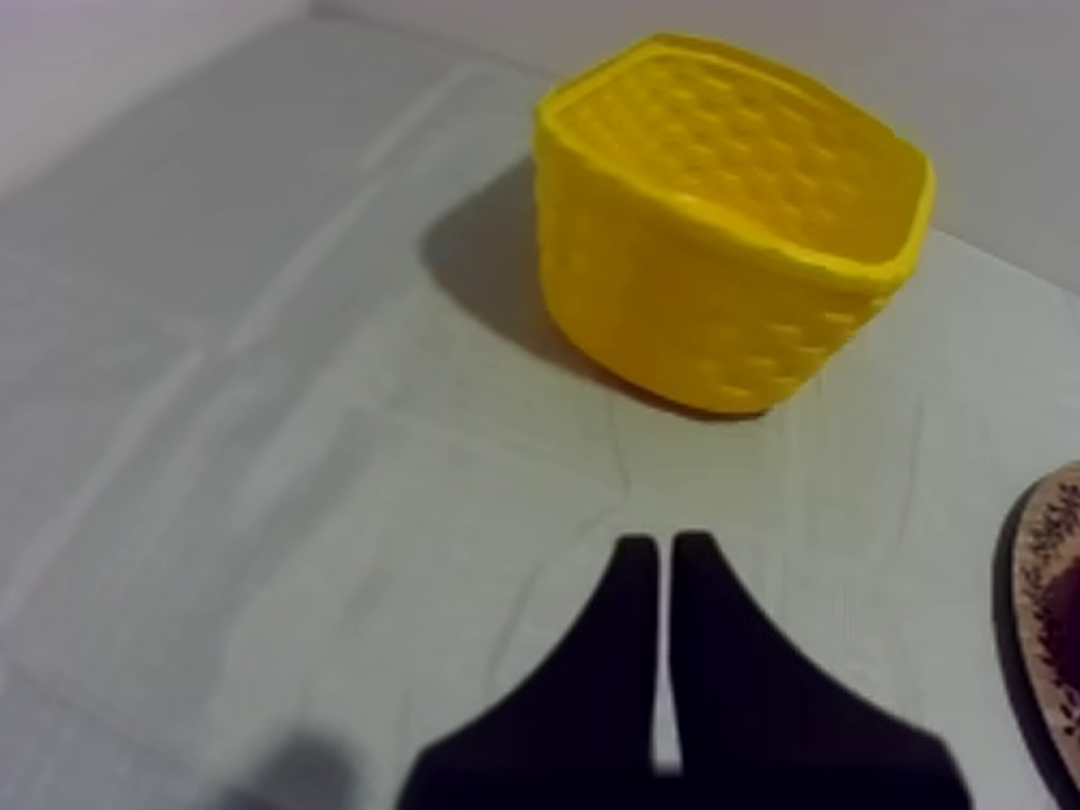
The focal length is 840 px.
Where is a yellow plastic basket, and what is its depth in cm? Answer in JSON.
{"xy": [705, 283], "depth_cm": 35.6}
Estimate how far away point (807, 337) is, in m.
0.38
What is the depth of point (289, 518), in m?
0.31
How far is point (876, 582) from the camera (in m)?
0.38
